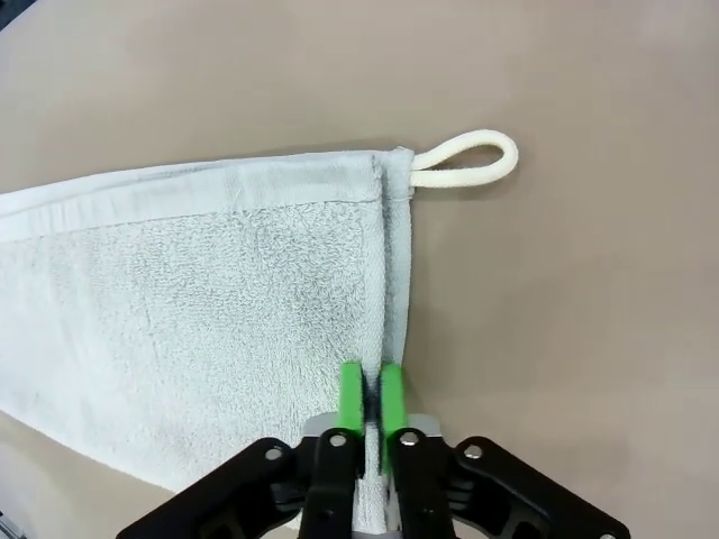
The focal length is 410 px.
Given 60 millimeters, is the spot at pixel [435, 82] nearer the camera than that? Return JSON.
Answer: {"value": false}
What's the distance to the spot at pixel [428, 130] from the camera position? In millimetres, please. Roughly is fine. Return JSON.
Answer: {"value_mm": 136}
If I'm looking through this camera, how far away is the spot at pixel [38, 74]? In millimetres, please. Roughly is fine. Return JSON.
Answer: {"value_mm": 179}
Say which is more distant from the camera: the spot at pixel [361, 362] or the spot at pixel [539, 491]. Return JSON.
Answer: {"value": "spot at pixel [361, 362]"}
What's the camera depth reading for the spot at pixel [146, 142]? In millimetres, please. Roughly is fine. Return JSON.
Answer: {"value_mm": 165}
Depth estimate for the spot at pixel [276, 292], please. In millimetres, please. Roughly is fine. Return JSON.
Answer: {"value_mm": 158}
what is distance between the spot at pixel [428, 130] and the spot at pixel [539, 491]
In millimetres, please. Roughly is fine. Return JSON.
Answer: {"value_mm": 117}
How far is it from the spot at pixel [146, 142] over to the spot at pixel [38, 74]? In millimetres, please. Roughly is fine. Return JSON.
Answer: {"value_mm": 129}
